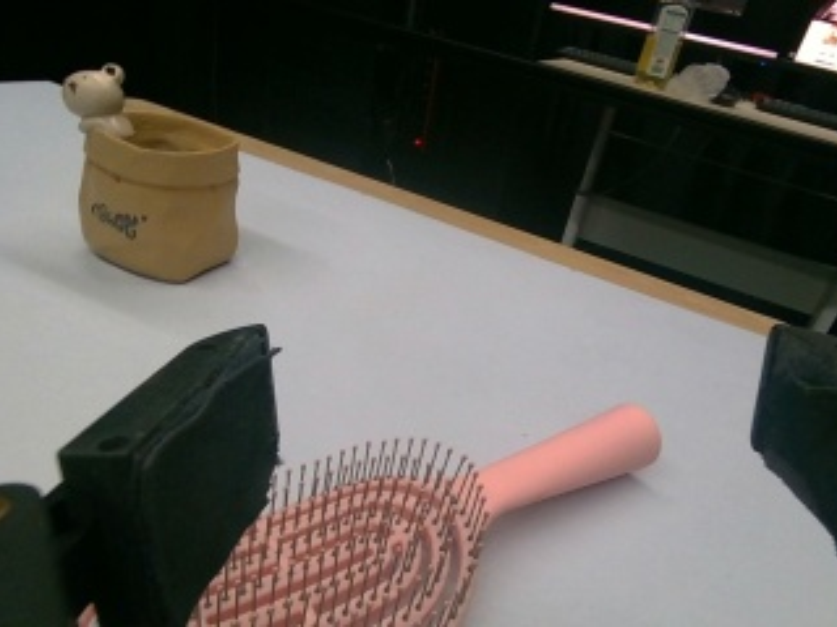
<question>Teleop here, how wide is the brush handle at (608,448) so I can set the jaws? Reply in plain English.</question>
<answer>I'd put it at 2.1 cm.</answer>
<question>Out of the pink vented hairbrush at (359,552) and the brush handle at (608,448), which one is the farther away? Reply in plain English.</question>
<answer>I think the brush handle.</answer>
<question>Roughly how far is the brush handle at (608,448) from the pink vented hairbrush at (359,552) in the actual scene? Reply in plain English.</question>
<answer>About 11.0 cm, straight-line.</answer>
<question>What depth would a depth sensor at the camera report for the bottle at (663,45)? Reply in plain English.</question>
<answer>118.1 cm, roughly.</answer>
